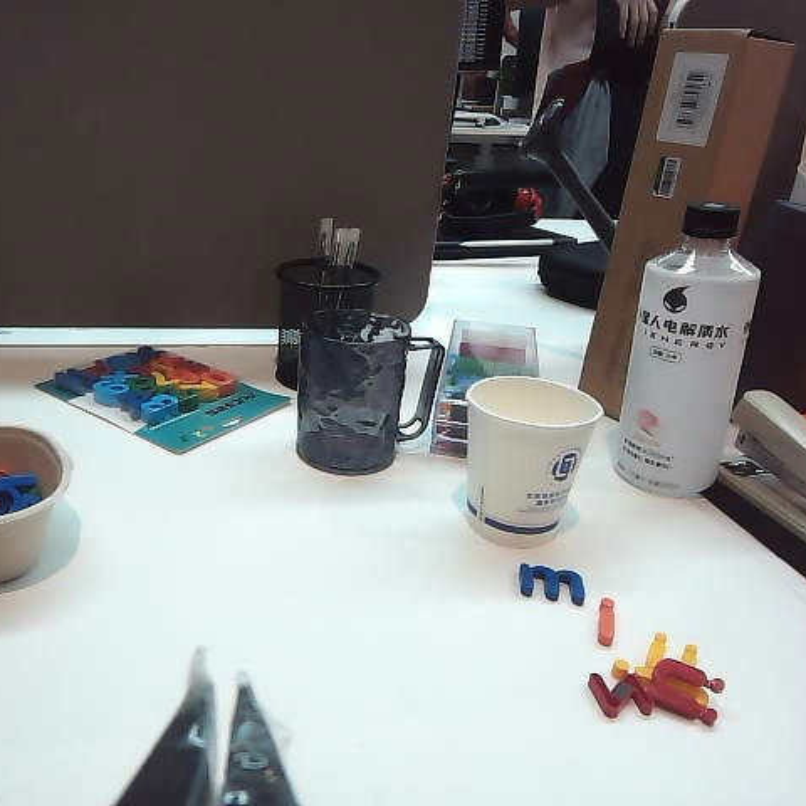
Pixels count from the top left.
(1) What is the lateral distance, with direction, from the gripper tips to the dark mug @ (353, 353)?
Solution: 40 mm right
(2) Left or right of the gripper: the paper cup?
Solution: right
(3) What's the distance to the dark mug @ (353, 353) from the camera position?
Solution: 491 mm
